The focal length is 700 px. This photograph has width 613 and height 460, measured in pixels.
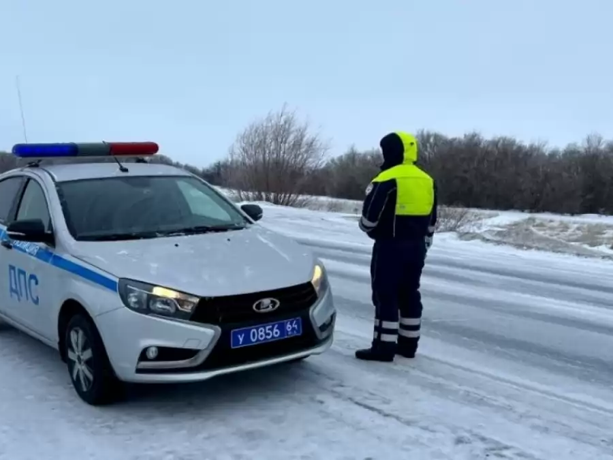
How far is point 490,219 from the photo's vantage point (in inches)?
1380

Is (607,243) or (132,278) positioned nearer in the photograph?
(132,278)

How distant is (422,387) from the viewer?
5132mm

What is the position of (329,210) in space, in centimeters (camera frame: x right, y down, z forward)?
(105, -90, 3217)

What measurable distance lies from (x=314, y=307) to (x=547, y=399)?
1.78 metres

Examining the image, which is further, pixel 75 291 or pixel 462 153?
pixel 462 153

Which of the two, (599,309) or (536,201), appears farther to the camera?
(536,201)

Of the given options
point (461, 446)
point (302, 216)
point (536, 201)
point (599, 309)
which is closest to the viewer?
point (461, 446)

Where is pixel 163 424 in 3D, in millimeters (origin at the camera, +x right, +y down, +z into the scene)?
(-902, 1229, 4493)

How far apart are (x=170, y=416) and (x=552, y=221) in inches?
1665

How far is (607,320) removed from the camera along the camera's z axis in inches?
304

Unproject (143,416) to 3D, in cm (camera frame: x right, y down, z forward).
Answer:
(-106, 121, 464)

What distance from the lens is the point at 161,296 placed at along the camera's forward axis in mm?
4443

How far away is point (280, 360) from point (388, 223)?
154cm

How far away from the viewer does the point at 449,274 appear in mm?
10925

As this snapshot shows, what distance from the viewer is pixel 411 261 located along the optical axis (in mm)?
5660

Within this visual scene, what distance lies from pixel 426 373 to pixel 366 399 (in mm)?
819

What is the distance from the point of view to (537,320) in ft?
25.0

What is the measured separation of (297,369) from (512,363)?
1.84 meters

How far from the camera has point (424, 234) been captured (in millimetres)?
5726

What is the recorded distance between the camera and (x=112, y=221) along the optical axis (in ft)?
18.1

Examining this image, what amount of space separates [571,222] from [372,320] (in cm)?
3988

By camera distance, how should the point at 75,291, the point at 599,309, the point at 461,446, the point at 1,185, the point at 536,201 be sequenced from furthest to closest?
the point at 536,201 > the point at 599,309 > the point at 1,185 > the point at 75,291 > the point at 461,446
